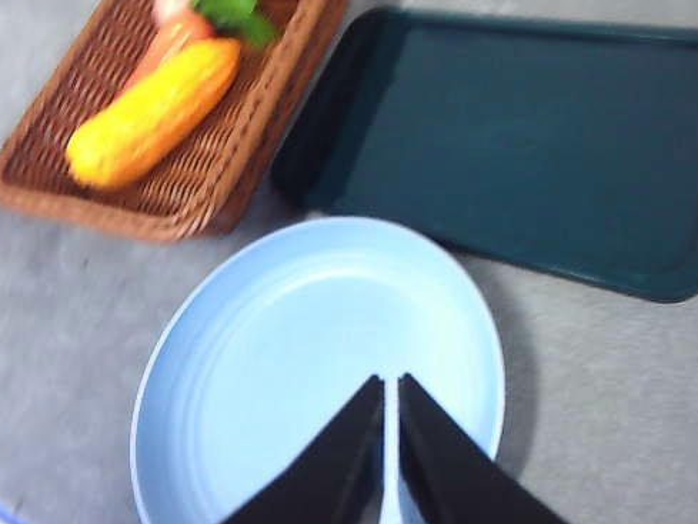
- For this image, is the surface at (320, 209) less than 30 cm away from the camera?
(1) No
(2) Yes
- (1)
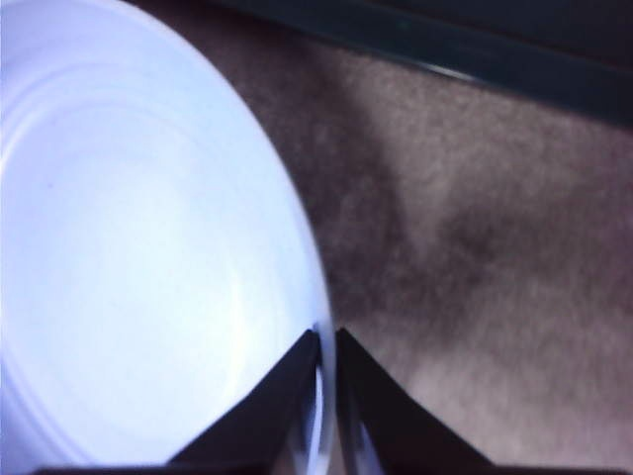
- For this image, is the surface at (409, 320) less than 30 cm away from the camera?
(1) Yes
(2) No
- (1)
